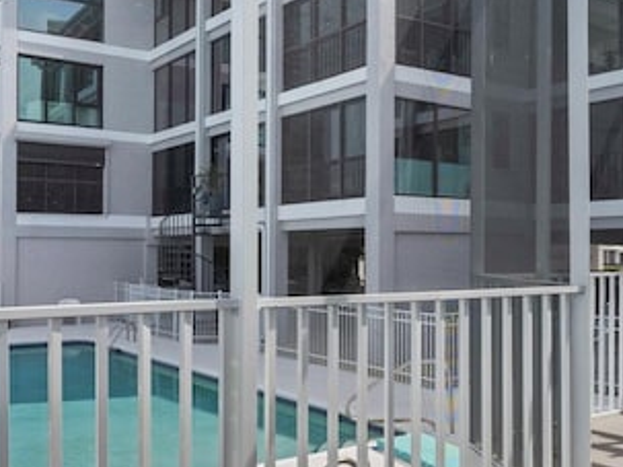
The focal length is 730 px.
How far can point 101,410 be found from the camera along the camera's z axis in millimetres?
1740

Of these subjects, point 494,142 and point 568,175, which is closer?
point 568,175

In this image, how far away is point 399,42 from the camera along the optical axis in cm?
1013

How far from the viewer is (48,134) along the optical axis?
14.8m

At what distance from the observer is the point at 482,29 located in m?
3.64

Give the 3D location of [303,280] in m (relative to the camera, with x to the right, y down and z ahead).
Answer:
(-0.14, 0.78, 12.01)

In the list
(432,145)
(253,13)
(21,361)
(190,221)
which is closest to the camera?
(253,13)

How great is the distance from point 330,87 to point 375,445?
6.89 m

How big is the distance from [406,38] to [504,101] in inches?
284

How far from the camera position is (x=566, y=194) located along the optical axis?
2.88 meters

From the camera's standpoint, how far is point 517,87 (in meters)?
3.21

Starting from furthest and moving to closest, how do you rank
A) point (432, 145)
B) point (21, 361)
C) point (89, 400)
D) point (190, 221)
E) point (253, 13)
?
point (190, 221) > point (432, 145) > point (89, 400) > point (21, 361) > point (253, 13)

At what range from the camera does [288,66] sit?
1162cm

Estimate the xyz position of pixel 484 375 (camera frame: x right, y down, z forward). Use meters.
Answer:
(0.60, 0.50, 2.59)

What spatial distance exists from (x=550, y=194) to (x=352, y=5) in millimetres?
8237

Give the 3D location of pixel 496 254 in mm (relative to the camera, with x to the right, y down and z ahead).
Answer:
(843, 94, 3364)

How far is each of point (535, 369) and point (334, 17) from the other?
887cm

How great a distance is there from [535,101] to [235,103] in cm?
156

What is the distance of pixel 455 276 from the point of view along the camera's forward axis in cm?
1059

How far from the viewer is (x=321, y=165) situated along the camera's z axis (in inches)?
435

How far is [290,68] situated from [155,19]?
5.64 metres

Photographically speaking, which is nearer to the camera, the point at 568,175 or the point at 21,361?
the point at 568,175
